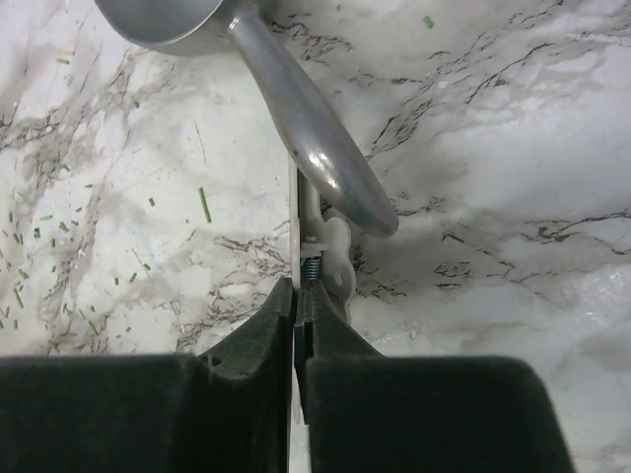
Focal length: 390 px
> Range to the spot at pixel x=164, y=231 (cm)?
21.4 cm
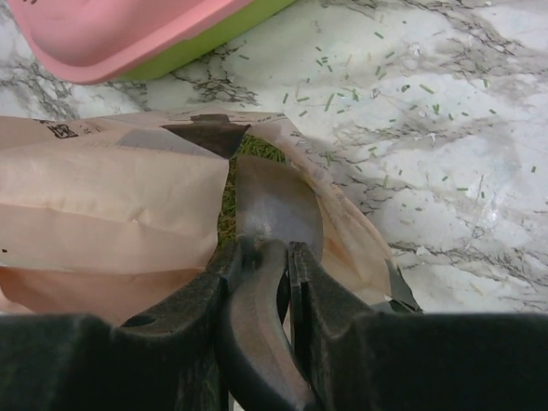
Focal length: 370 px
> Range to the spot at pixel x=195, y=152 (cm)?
16.3 cm
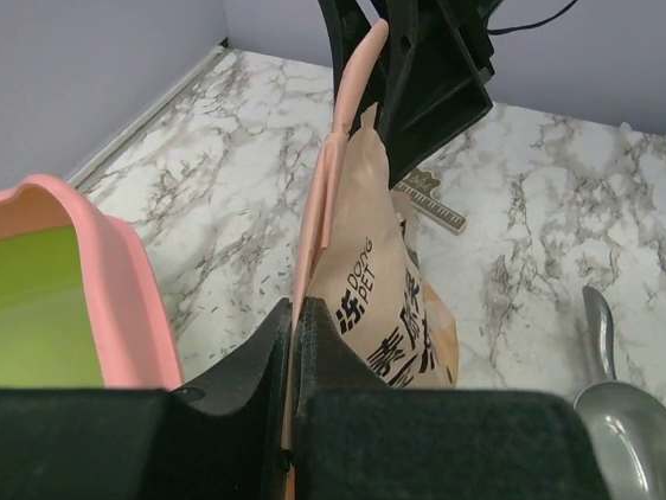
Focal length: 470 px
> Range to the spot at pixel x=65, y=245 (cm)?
42.8 cm
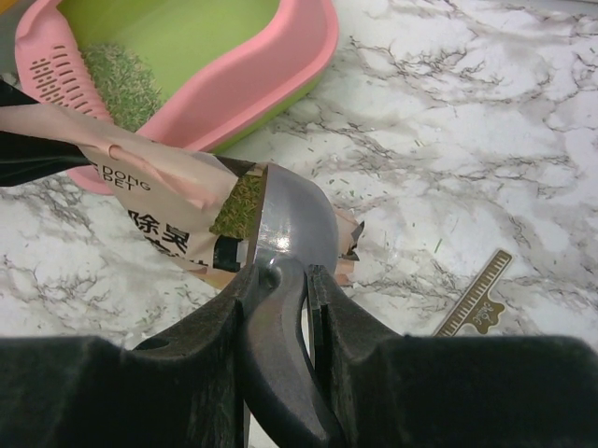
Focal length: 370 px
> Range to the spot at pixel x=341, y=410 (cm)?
6.9 cm
